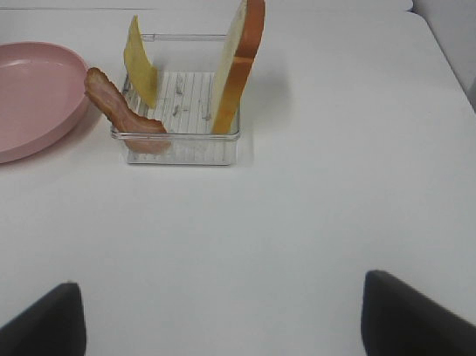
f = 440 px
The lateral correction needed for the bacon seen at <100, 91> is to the left.
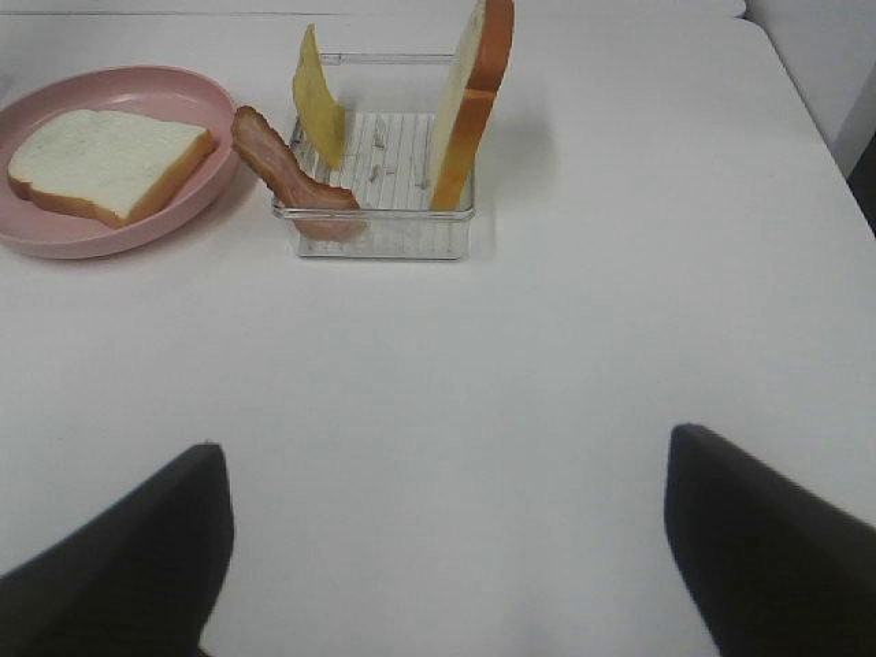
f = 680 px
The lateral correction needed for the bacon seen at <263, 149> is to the left.
